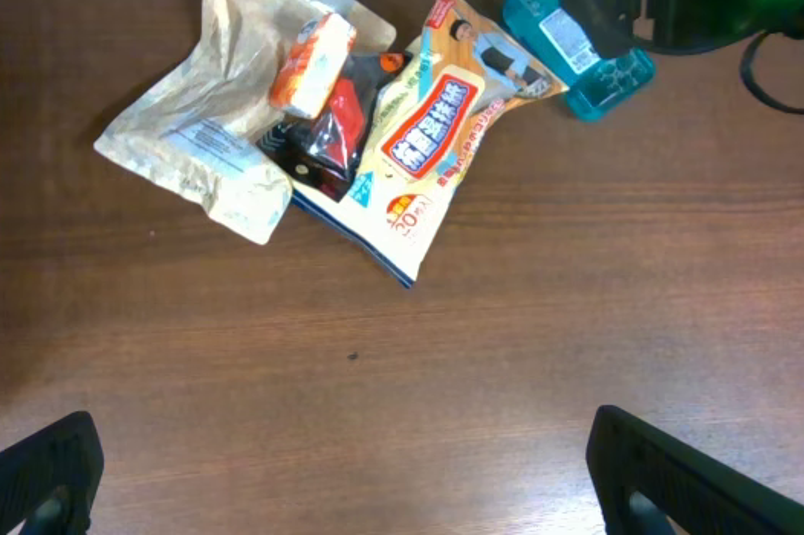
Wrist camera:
> Please work out how wide the small orange packet is.
1. 0.041 m
2. 0.085 m
1
> Could you tell me how long the small orange packet is in the real world?
1. 0.040 m
2. 0.080 m
2
